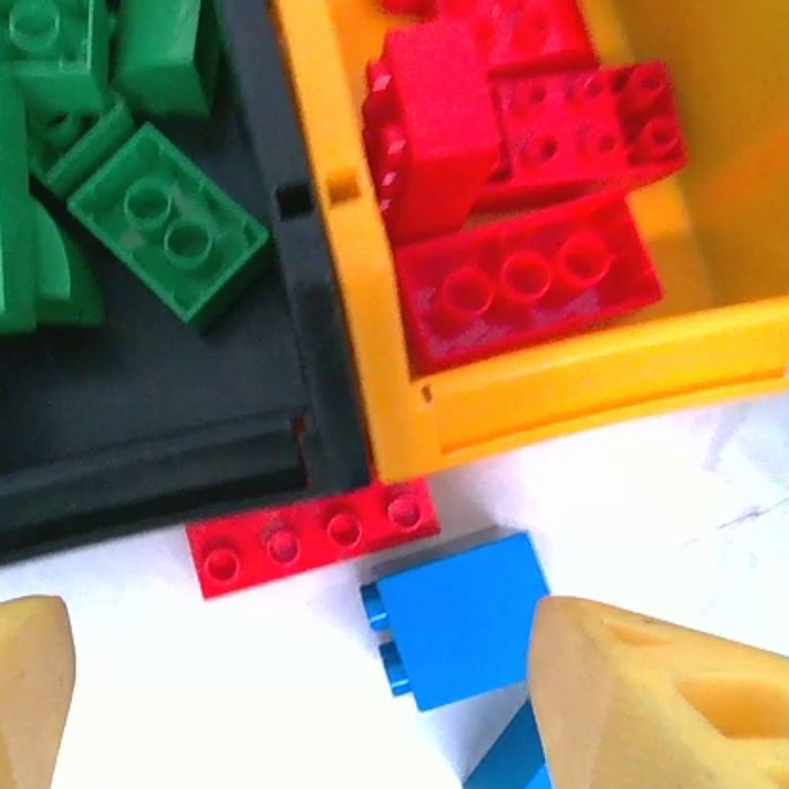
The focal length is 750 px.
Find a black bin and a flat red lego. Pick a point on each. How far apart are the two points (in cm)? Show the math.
Black bin: pixel (108, 494), depth ≈ 17.4 cm
Flat red lego: pixel (311, 540), depth ≈ 19.0 cm
Difference in the image plane ≈ 5.0 cm
Depth difference = 19.0 - 17.4 = 1.6 cm
Straight-line distance = √(difference in the image plane² + depth difference²) = √(5.0² + 1.6²) = 5.2 cm
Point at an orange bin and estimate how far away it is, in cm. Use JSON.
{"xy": [610, 385], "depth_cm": 17.1}
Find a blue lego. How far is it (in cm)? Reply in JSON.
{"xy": [458, 617], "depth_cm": 17.3}
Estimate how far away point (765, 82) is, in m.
0.18
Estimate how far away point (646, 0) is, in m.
0.22
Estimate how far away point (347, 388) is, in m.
0.16
